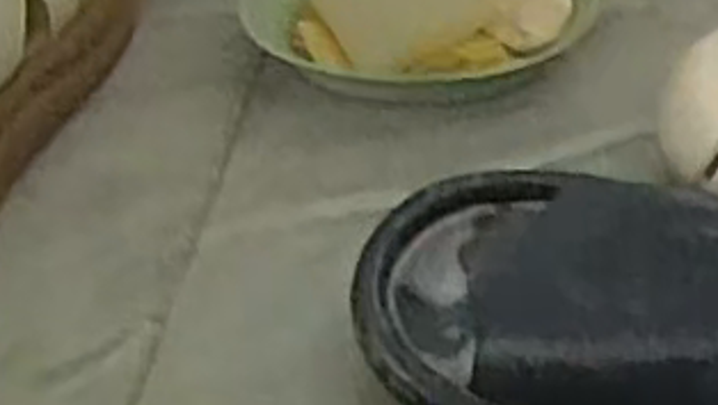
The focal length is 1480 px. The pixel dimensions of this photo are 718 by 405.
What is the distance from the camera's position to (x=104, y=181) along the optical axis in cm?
61.6

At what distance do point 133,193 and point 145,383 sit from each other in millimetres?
97

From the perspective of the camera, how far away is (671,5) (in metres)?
0.662

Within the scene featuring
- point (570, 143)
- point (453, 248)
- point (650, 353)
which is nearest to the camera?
point (650, 353)

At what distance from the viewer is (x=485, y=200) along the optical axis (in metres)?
0.540

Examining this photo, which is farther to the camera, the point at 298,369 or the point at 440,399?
the point at 298,369

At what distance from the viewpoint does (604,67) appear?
0.633 m

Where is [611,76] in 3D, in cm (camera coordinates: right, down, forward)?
(10.8, -5.4, 62.9)

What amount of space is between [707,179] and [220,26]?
0.750ft

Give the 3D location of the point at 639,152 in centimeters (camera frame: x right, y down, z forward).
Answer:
(11.6, -2.1, 60.6)

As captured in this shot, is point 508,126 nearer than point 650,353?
No

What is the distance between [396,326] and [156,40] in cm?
22.0

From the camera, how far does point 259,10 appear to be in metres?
0.644

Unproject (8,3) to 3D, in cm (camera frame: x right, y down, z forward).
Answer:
(-14.2, -8.1, 60.4)

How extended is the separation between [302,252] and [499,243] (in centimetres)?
9.2

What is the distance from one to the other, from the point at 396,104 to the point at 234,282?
0.107m

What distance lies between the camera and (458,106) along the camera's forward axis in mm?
622

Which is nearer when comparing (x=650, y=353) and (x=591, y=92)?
(x=650, y=353)

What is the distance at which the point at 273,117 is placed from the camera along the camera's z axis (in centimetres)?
61.7

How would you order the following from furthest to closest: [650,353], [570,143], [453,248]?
[570,143], [453,248], [650,353]

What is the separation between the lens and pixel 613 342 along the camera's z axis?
478mm

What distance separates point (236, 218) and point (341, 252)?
0.144ft

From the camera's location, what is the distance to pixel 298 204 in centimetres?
59.3
